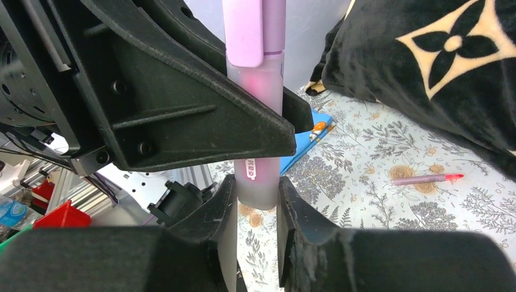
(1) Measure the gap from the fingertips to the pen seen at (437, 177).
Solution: 40.2 centimetres
